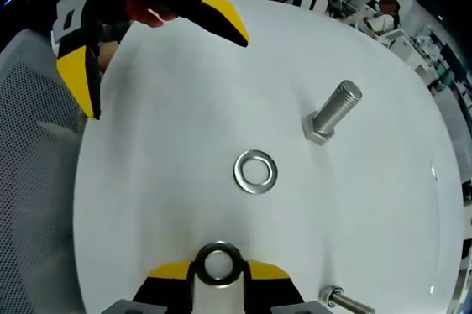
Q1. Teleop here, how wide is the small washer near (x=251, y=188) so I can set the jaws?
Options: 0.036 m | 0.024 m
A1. 0.036 m

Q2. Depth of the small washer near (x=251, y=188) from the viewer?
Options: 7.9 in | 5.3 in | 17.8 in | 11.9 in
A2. 5.3 in

